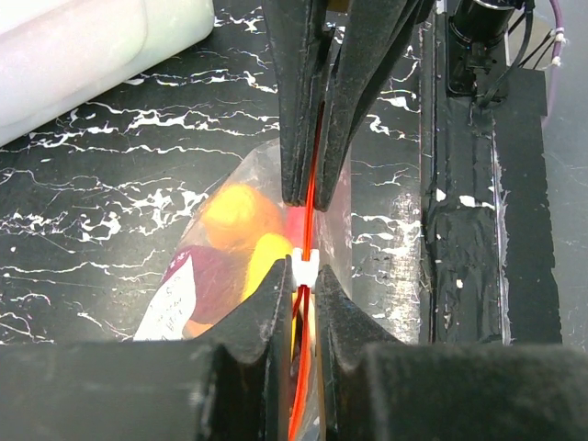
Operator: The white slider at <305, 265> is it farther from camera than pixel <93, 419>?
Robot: yep
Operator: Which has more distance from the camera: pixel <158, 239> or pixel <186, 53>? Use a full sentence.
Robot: Of pixel <186, 53> and pixel <158, 239>, the one farther from the camera is pixel <186, 53>.
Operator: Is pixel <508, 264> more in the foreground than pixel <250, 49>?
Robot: yep
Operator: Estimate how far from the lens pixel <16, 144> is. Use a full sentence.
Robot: The range from the camera to pixel <16, 144> is 0.453 meters.
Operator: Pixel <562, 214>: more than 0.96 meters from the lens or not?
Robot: nope
